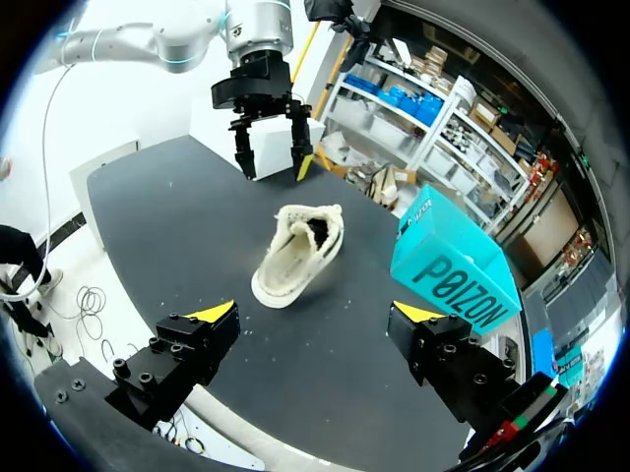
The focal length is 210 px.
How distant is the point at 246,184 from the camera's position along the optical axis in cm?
50.5

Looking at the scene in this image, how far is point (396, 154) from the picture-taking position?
2.04 metres

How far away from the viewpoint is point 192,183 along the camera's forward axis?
1.430 feet

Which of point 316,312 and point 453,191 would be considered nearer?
point 316,312

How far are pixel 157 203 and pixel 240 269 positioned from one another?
0.26 m

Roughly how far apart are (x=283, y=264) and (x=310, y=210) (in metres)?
0.11

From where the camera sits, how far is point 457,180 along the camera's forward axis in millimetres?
1773

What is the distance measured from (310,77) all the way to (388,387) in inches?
96.58

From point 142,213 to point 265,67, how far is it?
36.9cm

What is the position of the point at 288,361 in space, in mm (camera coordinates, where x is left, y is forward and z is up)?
(40, 262, -187)

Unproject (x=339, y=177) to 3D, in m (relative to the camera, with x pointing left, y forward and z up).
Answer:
(-0.081, 0.713, 0.199)

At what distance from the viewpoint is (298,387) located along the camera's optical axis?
237 mm

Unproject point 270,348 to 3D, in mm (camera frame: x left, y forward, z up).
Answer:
(67, 266, -168)

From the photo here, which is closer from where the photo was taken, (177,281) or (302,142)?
(302,142)

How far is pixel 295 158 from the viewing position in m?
0.26

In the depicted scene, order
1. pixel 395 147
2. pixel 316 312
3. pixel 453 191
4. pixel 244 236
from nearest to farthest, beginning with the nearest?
pixel 316 312
pixel 244 236
pixel 453 191
pixel 395 147

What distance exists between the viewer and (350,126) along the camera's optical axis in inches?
84.44

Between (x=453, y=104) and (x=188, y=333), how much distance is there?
2360mm

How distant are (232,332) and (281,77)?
284 millimetres

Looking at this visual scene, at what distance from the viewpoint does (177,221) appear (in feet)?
1.15

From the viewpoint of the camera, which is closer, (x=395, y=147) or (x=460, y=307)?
(x=460, y=307)

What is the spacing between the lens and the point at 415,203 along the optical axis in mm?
573

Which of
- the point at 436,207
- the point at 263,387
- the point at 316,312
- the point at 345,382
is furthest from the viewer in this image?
the point at 436,207
